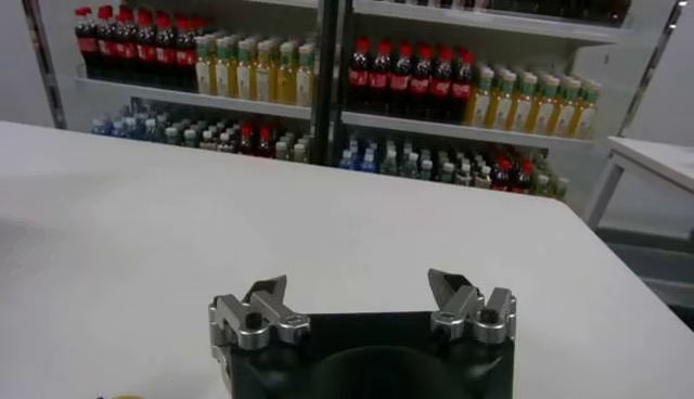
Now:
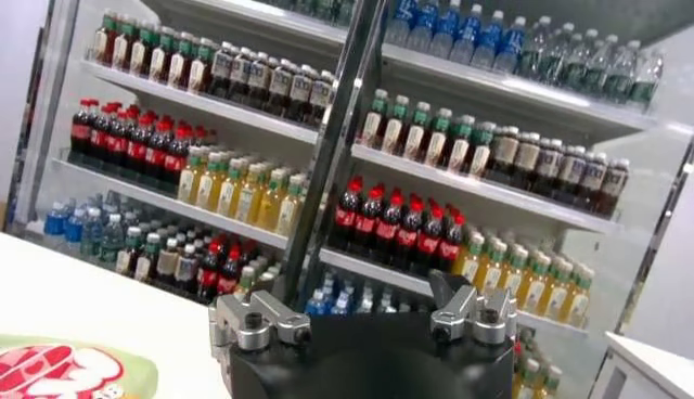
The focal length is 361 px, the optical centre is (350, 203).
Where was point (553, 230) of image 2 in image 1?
[563, 53]
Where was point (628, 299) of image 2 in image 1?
[631, 104]
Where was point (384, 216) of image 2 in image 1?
[395, 69]
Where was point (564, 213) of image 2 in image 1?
[574, 29]
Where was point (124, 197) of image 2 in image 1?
[149, 103]
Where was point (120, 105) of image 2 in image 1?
[111, 8]
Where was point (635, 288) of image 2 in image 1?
[640, 92]
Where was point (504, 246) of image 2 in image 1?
[514, 76]
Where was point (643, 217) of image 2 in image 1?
[654, 17]
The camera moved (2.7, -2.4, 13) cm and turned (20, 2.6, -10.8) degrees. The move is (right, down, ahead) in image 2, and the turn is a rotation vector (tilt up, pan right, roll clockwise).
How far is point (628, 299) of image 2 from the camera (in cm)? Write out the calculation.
Match in image 1: (631, 104)
Lens distortion: small
With the camera's turn undone = (631, 104) rotated by (-20, -2.6, 10.8) degrees = (605, 283)
Parallax in x = 605 - 628 = -23 px
Pixels from centre = 605 - 350 = 255 px
Depth = (focal length * move right - pixels from centre * move ahead) / parallax = (361 * 2.7 - 255 * 13) / (-23) = (974.7 - 3315) / (-23) = -2340.3 / (-23) = 101.8 cm
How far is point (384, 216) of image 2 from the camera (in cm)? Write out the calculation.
Match in image 1: (395, 69)
Lens distortion: small
With the camera's turn undone = (395, 69) rotated by (-20, -2.6, 10.8) degrees = (387, 209)
Parallax in y = 209 - 216 = -7 px, too small to triangulate
Depth ~ 118.0 cm
